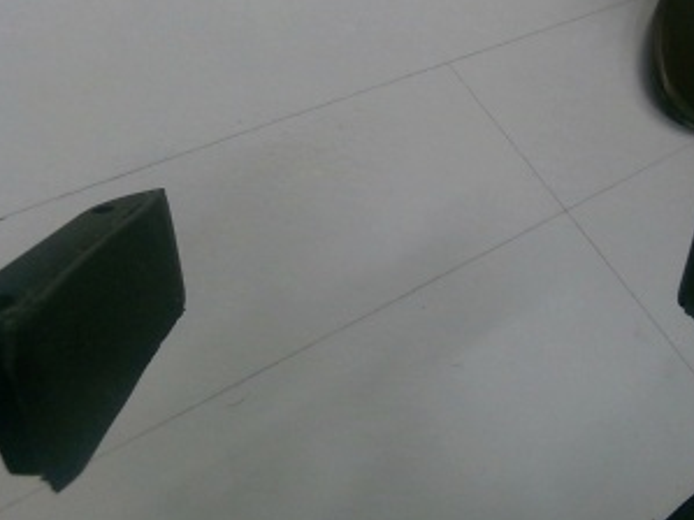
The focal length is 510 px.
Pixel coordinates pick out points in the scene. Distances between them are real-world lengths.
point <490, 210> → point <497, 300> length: 0.040 meters
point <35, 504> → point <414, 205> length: 0.154 meters
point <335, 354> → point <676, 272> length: 0.144 meters
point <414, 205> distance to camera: 0.202 meters
